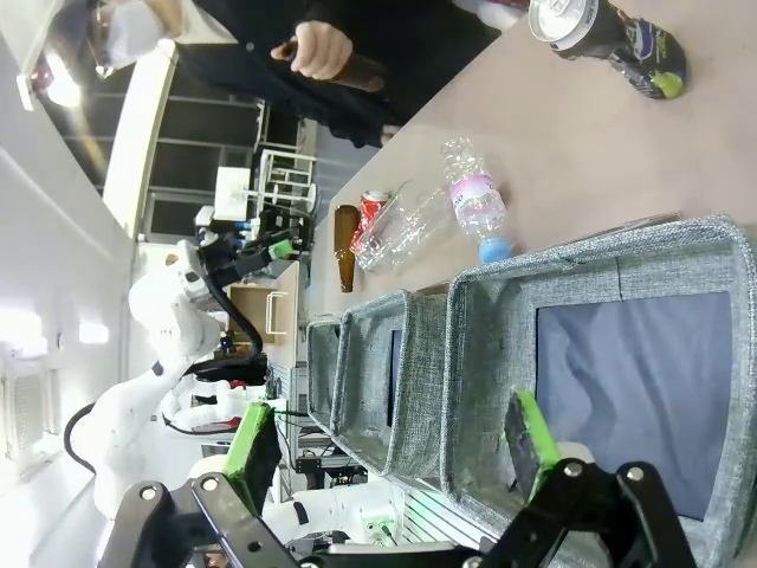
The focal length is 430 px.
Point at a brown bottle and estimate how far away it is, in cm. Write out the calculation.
Location: (345, 215)
Edge pixels: (344, 291), (347, 205)
Apparent size = √((347 − 344)² + (291 − 205)²) = 86 px
Real size ≈ 19.4 cm
Distance = focal length × real size ÷ apparent size = 430 × 19.4 ÷ 86 = 97.0 cm
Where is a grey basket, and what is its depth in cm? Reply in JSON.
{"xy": [403, 449], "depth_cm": 44.8}
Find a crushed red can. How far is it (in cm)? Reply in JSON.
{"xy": [371, 200], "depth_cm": 78.7}
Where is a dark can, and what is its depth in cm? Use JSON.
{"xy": [580, 28], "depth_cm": 20.0}
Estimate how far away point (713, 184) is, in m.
0.230
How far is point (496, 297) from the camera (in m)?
0.415
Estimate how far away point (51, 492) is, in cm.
224.6
